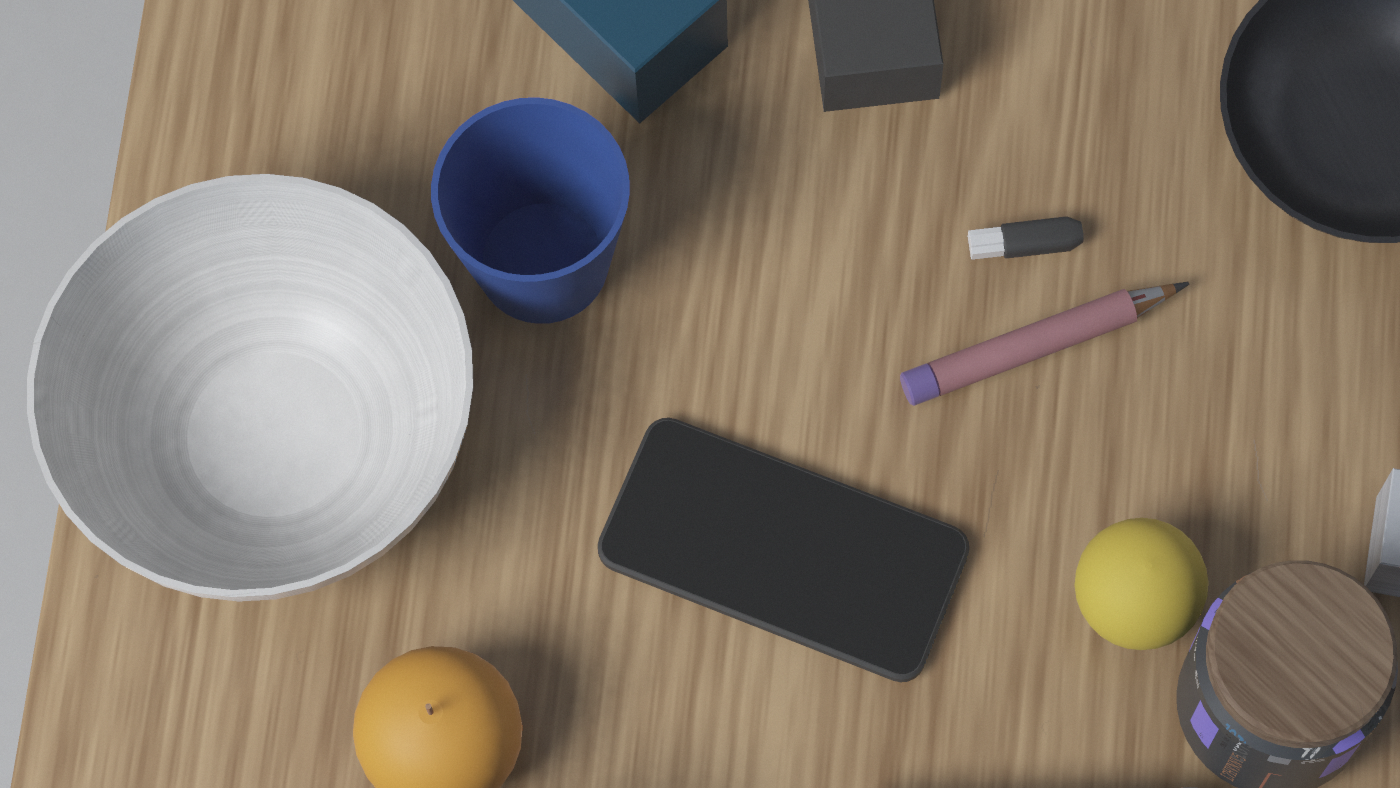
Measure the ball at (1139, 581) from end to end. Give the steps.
True span ≈ 5.6 cm
Opposite edges: (1095, 537), (1188, 630)
Apparent span = √((1188 - 1095)² + (630 - 537)²) = 132 px
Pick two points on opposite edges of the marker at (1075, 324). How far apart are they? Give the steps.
True span ≈ 13.9 cm
Opposite edges: (903, 390), (1188, 282)
Apparent span = √((1188 - 903)² + (390 - 282)²) = 305 px
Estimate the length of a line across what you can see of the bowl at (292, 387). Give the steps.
True span ≈ 18.9 cm
Opposite edges: (27, 387), (472, 387)
Apparent span = 472 - 27 = 445 px
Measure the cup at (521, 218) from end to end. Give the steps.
True span ≈ 9.5 cm
Opposite edges: (495, 305), (557, 100)
Apparent span = √((557 - 495)² + (305 - 100)²) = 214 px
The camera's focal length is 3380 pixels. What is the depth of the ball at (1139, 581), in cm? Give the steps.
Depth = focal length × true span / apparent span = 3380 × 5.6 / 132 = 143.4 cm
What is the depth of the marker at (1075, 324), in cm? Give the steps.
Depth = focal length × true span / apparent span = 3380 × 13.9 / 305 = 154.0 cm
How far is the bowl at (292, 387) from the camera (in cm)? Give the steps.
Depth = focal length × true span / apparent span = 3380 × 18.9 / 445 = 143.6 cm
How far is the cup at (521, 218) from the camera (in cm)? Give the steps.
Depth = focal length × true span / apparent span = 3380 × 9.5 / 214 = 150.0 cm
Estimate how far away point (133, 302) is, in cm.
149.3
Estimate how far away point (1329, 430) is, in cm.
150.0
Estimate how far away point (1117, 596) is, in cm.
142.5
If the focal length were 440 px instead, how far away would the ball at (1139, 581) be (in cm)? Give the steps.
Depth = focal length × true span / apparent span = 440 × 5.6 / 132 = 18.7 cm
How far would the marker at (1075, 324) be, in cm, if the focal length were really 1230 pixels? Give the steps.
Depth = focal length × true span / apparent span = 1230 × 13.9 / 305 = 56.1 cm
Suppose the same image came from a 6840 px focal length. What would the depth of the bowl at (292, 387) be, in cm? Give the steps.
Depth = focal length × true span / apparent span = 6840 × 18.9 / 445 = 290.5 cm
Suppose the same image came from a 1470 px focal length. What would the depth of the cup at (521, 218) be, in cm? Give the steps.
Depth = focal length × true span / apparent span = 1470 × 9.5 / 214 = 65.3 cm
